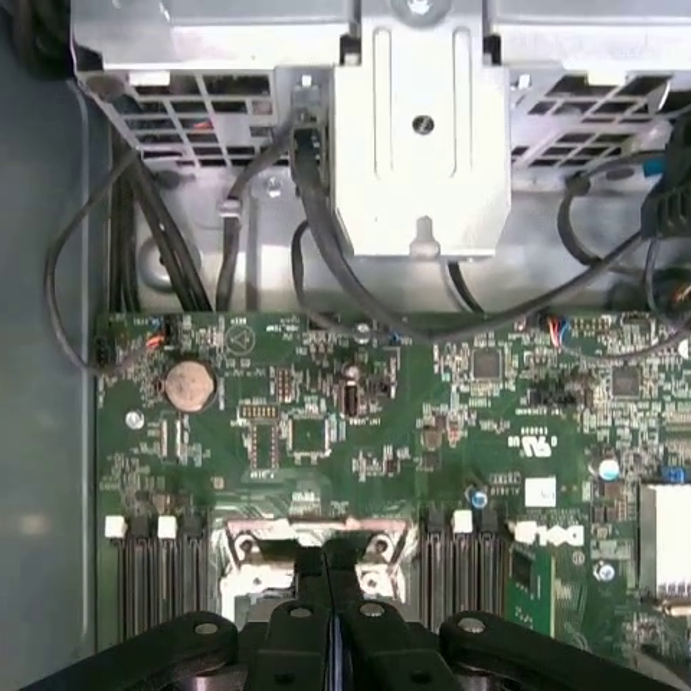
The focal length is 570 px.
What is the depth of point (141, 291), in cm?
25.4
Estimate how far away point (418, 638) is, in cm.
10.4
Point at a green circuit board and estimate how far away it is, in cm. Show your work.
Location: (246, 416)
Opposite edges: (97, 498), (670, 498)
Size in pixels = 670 - 97 = 573 px
Physical size ≈ 23.2 cm
Depth = focal length * physical size / size in pixels = 570 * 23.2 / 573 = 23.1 cm
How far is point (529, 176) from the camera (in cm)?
25.1
